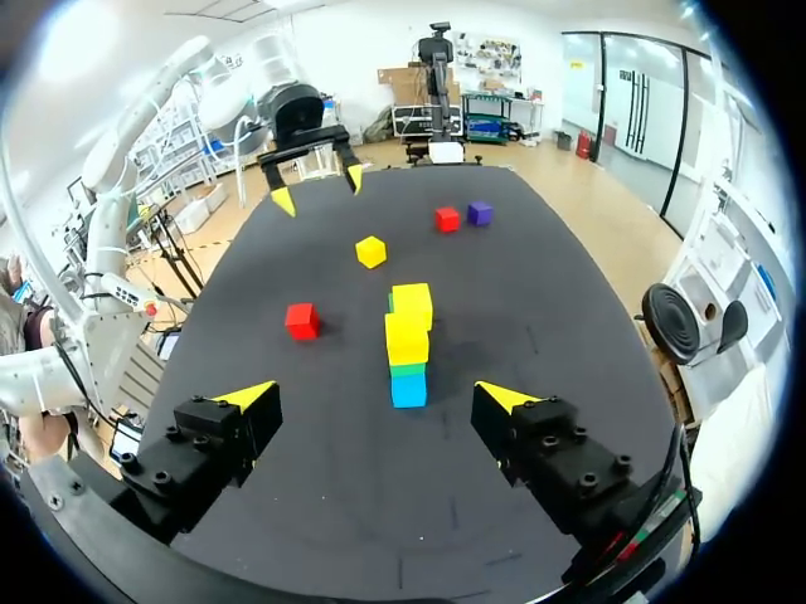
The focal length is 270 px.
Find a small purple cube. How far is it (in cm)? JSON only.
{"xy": [480, 213], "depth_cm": 41.7}
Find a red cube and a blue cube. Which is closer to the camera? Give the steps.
Red cube: at (300, 317), depth ≈ 29.0 cm
Blue cube: at (409, 393), depth ≈ 22.2 cm
Depths: 22.2 < 29.0
Closer to the camera: blue cube
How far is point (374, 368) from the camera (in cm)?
27.1
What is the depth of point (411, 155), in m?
2.691
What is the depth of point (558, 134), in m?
3.237
